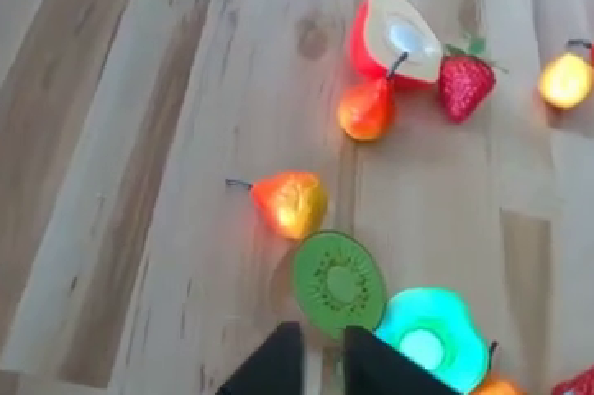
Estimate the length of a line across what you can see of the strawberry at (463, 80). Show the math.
Real span ≈ 3.0 cm
Opposite edges: (440, 80), (494, 80)
Span in pixels = 494 - 440 = 54 px
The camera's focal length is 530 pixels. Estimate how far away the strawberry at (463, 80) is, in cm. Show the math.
Distance = focal length * real span / span in pixels = 530 * 3.0 / 54 = 29.4 cm
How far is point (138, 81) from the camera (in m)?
0.285
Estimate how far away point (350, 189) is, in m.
0.283
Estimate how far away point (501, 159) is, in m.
0.314
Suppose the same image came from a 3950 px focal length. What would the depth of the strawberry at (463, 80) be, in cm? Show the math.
Distance = focal length * real span / span in pixels = 3950 * 3.0 / 54 = 219.4 cm
